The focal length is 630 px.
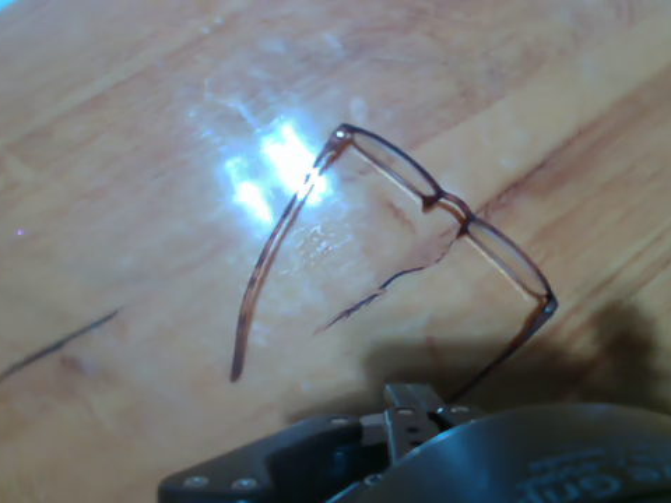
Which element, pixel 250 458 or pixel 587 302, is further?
pixel 587 302

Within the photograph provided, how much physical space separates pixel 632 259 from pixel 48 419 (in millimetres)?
308

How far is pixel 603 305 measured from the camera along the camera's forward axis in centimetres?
32.4

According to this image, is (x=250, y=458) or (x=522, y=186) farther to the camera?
(x=522, y=186)

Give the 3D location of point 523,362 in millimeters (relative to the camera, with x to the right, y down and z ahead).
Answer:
(94, 56, 324)

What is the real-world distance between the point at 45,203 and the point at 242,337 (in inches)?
4.85

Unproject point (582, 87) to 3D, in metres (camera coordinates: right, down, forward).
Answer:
(0.122, -0.082, 0.323)

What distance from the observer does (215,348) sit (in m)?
0.322

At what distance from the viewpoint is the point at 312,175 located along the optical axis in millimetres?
322

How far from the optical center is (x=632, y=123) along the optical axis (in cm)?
32.4

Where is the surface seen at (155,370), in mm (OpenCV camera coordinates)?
(-93, 62, 322)

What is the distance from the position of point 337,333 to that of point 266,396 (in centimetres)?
4.9

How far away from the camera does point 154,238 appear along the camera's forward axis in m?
0.321

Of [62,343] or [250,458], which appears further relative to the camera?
[62,343]

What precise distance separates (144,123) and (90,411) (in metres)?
0.151

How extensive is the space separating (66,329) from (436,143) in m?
0.213

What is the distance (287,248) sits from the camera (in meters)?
0.322

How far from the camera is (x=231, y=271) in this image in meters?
0.322

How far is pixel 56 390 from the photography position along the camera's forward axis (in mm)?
321

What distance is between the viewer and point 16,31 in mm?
319

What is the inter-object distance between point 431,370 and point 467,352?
0.067 feet
